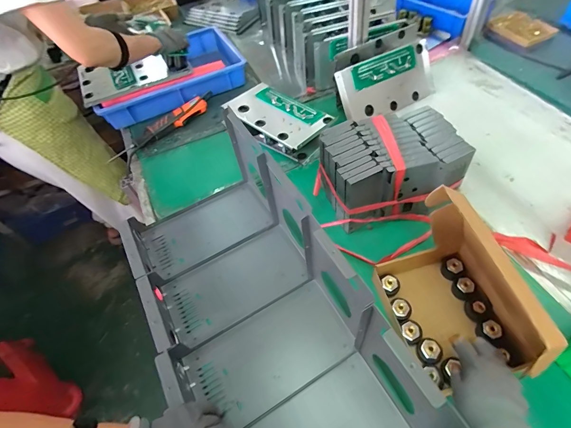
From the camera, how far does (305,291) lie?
598mm

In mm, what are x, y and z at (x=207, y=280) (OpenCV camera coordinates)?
(-150, 132, 649)

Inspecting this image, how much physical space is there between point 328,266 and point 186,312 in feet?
0.951

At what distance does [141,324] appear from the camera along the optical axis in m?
1.374

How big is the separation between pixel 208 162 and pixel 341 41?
48.4cm

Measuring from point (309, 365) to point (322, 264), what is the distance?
0.170 meters

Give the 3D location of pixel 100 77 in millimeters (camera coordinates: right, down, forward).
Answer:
(-526, -394, 973)

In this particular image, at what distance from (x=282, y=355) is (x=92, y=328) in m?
1.212

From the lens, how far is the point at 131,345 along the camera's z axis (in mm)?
1331

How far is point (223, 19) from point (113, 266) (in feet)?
3.865

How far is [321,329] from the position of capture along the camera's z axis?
1.826 feet

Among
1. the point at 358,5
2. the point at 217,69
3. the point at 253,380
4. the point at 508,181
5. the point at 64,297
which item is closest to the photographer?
the point at 253,380

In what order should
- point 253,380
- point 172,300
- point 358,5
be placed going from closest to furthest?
point 253,380 < point 172,300 < point 358,5

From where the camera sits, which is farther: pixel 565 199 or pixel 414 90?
pixel 414 90

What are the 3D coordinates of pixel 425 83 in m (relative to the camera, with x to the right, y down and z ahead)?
(0.397, -0.368, 0.877)

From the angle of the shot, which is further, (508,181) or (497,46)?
(497,46)

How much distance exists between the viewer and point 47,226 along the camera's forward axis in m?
1.606

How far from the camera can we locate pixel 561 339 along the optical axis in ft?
0.993

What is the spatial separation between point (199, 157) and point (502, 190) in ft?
2.454

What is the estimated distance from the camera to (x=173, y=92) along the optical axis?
924mm

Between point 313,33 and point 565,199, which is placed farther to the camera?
point 313,33

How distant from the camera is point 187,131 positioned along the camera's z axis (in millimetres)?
921

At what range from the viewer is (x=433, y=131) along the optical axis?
23.58 inches
